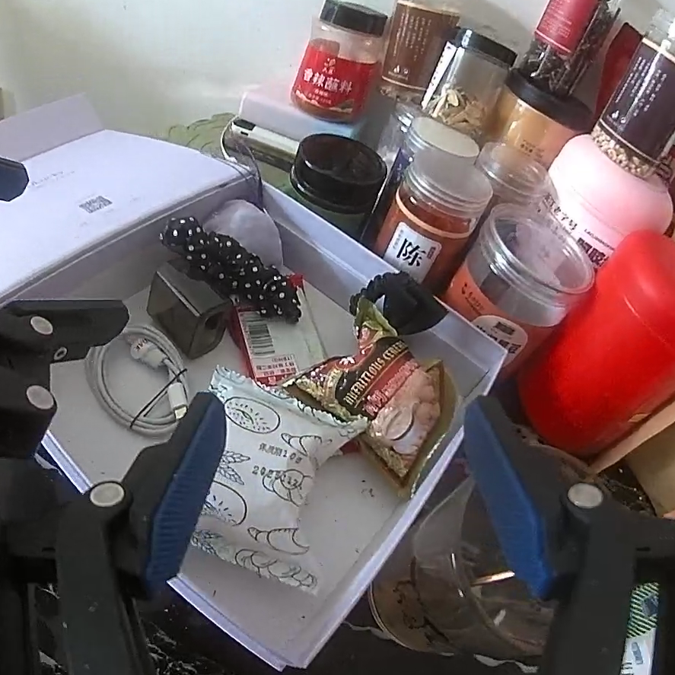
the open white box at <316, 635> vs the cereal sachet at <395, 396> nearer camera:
open white box
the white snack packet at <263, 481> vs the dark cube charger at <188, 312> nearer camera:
white snack packet
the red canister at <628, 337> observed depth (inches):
9.7
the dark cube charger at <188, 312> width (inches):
2.1
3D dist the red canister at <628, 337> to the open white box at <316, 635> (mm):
235
